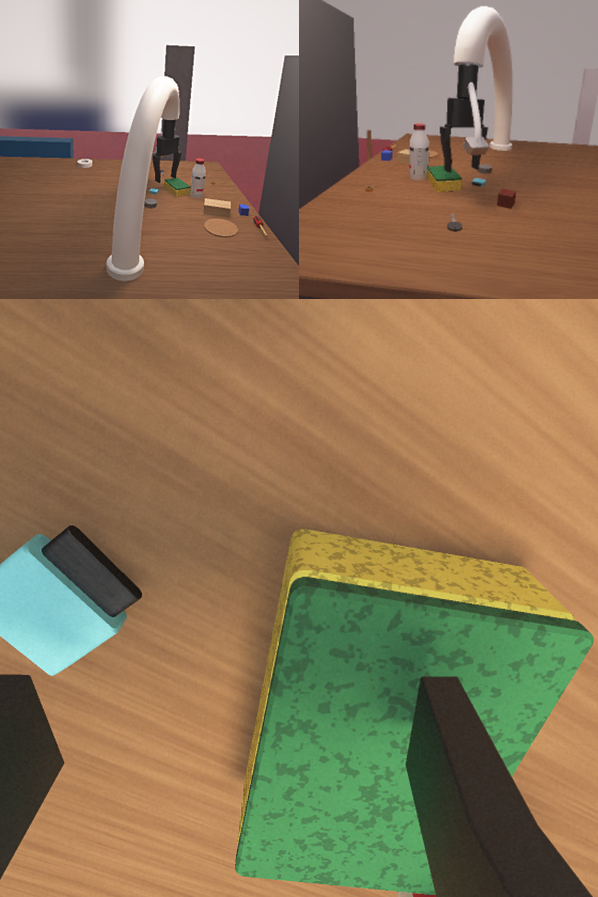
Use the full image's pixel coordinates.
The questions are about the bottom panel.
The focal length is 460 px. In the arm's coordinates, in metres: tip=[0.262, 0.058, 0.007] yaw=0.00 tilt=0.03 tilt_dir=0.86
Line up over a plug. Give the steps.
Plug: pixel (62, 599)
Spot straight below the gripper: (248, 608)
Offset right in the image ≈ -0.044 m
Offset up in the image ≈ 0.009 m
Image right, in the arm's axes = (cos(yaw), sin(yaw)) = (cos(0.00), sin(0.00)) = (1.000, 0.000)
Image up, in the arm's axes = (-sin(yaw), cos(yaw)) = (0.000, 1.000)
Move = offset right · image right + offset up · image up = -0.044 · (1.000, 0.000) + 0.009 · (0.000, 1.000) = (-0.044, 0.009) m
Goal = tip + move = (0.262, 0.058) + (-0.044, 0.009) = (0.218, 0.067) m
Distance to move = √((-0.044)² + 0.009²) = 0.045 m
Already lined up (within 0.02 m)? 0.045 ≥ 0.02, so no
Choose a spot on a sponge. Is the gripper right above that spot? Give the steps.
Sponge: pixel (366, 696)
Spot straight below the gripper: (248, 608)
Offset right in the image ≈ 0.028 m
Offset up in the image ≈ -0.002 m
Image right, in the arm's axes = (cos(yaw), sin(yaw)) = (cos(0.00), sin(0.00)) = (1.000, 0.000)
Image up, in the arm's axes = (-sin(yaw), cos(yaw)) = (0.000, 1.000)
Move = offset right · image right + offset up · image up = 0.028 · (1.000, 0.000) + (-0.002) · (0.000, 1.000) = (0.028, -0.002) m
Goal = tip + move = (0.262, 0.058) + (0.028, -0.002) = (0.290, 0.056) m
Distance to move = √(0.028² + (-0.002)²) = 0.028 m
Lined up (within 0.02 m)? 0.028 ≥ 0.02, so no
